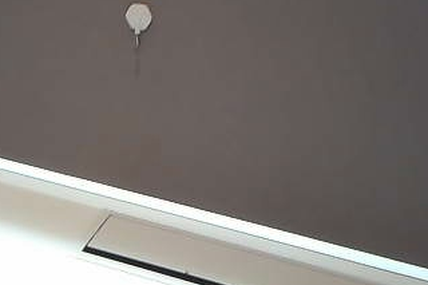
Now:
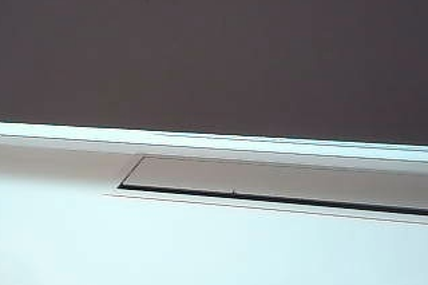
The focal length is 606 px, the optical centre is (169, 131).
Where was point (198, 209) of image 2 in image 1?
out of view
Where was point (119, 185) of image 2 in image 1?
[85, 247]
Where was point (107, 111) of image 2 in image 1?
[83, 165]
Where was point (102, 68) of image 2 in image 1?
[84, 127]
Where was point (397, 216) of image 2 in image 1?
out of view
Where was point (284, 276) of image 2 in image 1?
out of view
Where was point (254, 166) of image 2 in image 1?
[209, 244]
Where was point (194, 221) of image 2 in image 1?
out of view
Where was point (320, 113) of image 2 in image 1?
[275, 205]
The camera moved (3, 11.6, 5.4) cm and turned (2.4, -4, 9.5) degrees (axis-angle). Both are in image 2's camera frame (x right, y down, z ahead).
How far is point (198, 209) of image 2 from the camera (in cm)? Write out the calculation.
Match in image 1: out of view, so can't triangulate
Estimated depth ≈ 58.0 cm
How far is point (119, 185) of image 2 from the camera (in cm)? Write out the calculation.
Match in image 1: (85, 247)
Lens distortion: small
Without the rotation = (85, 247) rotated by (-2.4, 4, -9.5) degrees = (149, 282)
Disparity in y = 282 − 185 = 97 px
Pixels from centre = 282 − 131 = 151 px
Depth = (focal length × move down − pixels from centre × move ahead) ÷ disparity = (606 × 11.6 − 151 × 5.4) ÷ 97 = (7029.6 − 815.4) ÷ 97 = 6214.2 ÷ 97 = 64.1 cm
